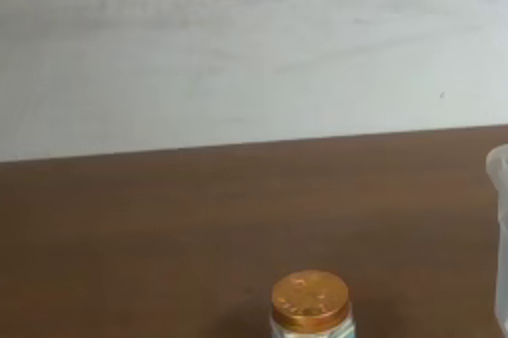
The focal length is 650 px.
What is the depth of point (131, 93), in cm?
59.9
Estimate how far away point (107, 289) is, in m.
0.432
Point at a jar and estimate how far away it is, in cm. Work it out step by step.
Position in the image: (313, 325)
Endpoints: (273, 326), (353, 326)
Size in the image = 353 - 273 = 80 px
Actual size ≈ 4.0 cm
Distance = focal length × actual size / size in the image = 650 × 4.0 / 80 = 32.5 cm
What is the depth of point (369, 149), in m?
0.595
